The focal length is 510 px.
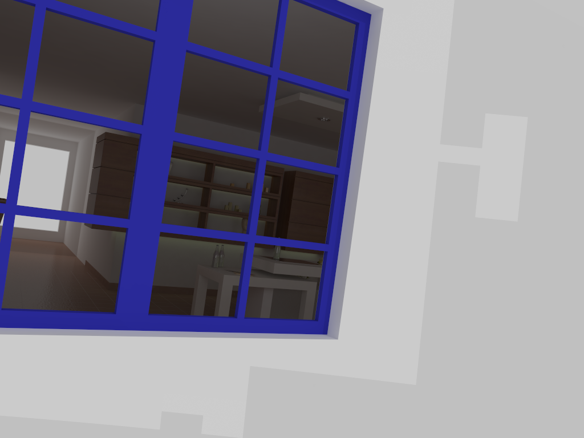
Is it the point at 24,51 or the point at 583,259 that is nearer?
the point at 583,259

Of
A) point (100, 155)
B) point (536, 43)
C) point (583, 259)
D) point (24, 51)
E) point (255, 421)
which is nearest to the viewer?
point (255, 421)

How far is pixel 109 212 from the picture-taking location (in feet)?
20.6

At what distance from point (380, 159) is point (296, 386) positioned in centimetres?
102

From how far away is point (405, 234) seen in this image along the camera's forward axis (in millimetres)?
2300

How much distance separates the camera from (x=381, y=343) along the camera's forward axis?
89.2 inches

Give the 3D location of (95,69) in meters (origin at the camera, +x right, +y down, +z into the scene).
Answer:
(-2.04, -1.55, 5.25)

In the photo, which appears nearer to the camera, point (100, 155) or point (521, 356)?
point (521, 356)

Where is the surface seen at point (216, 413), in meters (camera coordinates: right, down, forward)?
(-0.28, 0.73, 1.90)

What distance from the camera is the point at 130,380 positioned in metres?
1.73

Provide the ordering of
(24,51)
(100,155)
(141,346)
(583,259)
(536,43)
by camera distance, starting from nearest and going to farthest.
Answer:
1. (141,346)
2. (536,43)
3. (583,259)
4. (24,51)
5. (100,155)

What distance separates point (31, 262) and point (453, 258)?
305 inches

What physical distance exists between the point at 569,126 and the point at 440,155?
1.00 m

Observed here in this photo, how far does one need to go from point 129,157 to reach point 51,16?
2.62 meters

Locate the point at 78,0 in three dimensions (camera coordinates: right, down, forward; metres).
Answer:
(-1.47, -1.50, 3.48)

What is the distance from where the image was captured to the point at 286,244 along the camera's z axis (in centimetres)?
210

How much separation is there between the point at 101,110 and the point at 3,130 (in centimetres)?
568

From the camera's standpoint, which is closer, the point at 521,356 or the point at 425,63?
the point at 425,63

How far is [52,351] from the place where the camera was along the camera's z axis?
1612 millimetres

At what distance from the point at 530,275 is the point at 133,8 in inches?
120

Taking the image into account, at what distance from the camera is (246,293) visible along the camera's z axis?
2.02 metres

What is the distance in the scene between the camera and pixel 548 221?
110 inches

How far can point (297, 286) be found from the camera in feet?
16.3
